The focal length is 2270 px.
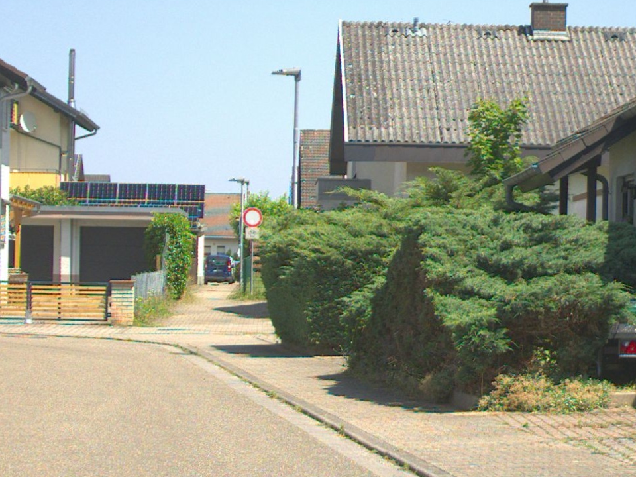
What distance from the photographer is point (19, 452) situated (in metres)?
17.0

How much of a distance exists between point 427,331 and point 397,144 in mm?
25712

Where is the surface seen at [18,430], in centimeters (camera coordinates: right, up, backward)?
(-249, -159, -1897)

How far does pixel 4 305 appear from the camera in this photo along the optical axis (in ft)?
151

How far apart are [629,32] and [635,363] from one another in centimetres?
3395

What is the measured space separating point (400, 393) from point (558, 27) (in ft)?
105

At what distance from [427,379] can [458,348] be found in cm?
199

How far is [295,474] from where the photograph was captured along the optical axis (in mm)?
16062

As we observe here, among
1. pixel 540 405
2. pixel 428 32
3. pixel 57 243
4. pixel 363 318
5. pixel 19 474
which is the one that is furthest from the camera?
pixel 57 243

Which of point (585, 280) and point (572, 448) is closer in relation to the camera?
point (572, 448)

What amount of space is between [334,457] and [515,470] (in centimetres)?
183

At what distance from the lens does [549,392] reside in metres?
21.8

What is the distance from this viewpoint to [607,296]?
21.8m

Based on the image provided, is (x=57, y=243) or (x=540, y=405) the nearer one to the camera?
(x=540, y=405)

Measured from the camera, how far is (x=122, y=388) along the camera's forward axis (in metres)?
25.2

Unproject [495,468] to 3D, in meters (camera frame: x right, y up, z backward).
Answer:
(1.29, -1.66, -16.43)

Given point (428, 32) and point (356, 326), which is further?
point (428, 32)

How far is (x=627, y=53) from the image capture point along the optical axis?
180 feet

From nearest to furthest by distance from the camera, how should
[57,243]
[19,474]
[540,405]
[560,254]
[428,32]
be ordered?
1. [19,474]
2. [540,405]
3. [560,254]
4. [428,32]
5. [57,243]

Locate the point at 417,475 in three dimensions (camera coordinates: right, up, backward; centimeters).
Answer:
(73, -171, -1651)

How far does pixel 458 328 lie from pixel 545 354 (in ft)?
3.24

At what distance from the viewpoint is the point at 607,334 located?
72.5 ft

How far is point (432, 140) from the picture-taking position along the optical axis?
50.4 meters
